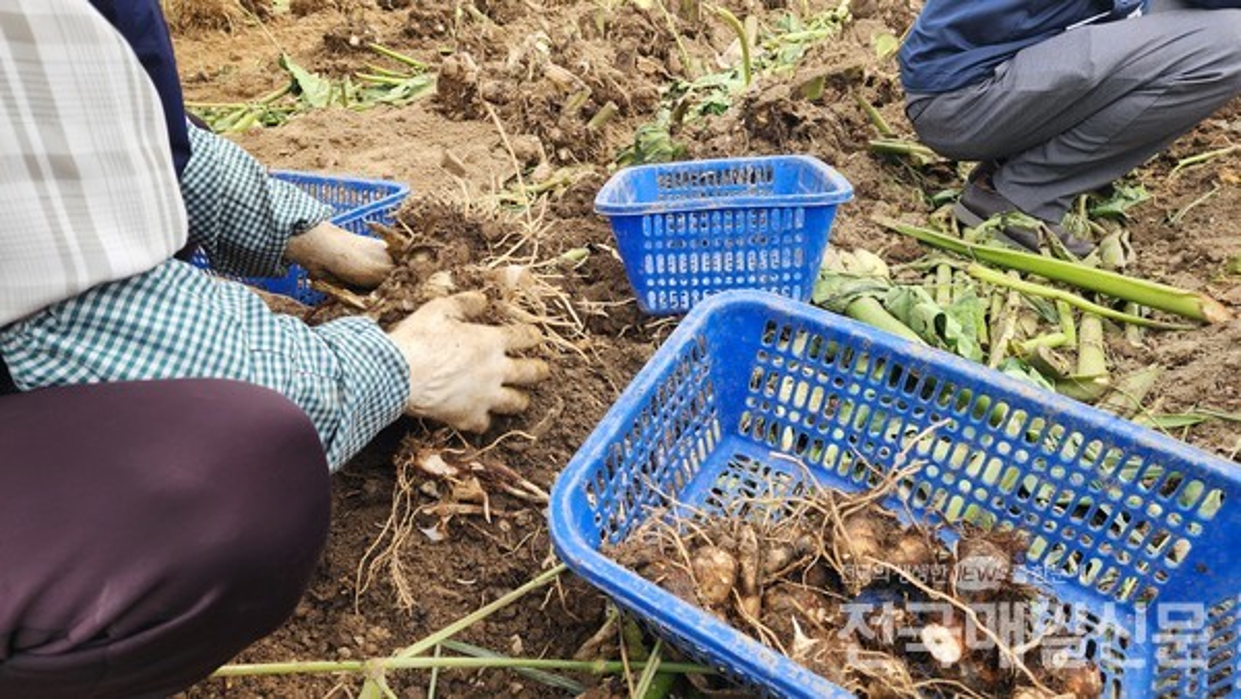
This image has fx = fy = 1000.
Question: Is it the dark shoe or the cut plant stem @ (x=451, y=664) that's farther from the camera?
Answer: the dark shoe

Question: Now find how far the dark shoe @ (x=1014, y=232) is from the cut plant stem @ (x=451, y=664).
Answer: ~1.15 m

